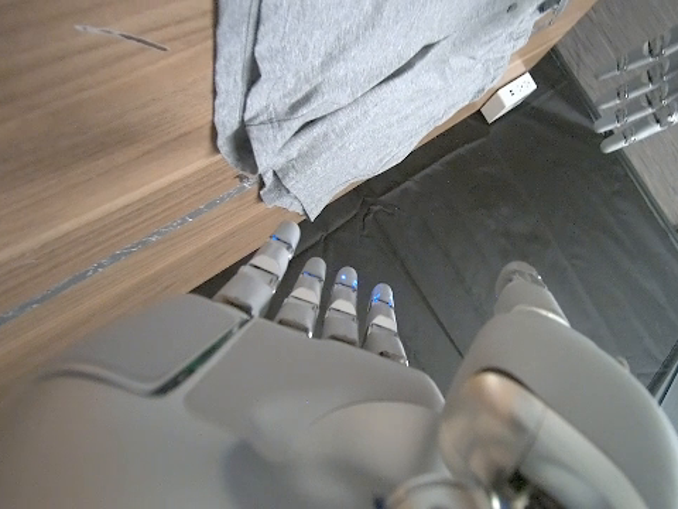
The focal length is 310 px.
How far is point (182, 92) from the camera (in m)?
0.19
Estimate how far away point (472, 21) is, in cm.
33.3
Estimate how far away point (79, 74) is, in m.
0.14
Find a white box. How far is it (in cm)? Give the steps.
Pixel: (507, 96)
Endpoints: (483, 113), (533, 80)
Apparent size = sqrt((533 - 483)^2 + (113 - 80)^2) = 60 px
True size: about 15.7 cm
Distance = focal length * true size / apparent size = 310 * 15.7 / 60 = 81.1 cm
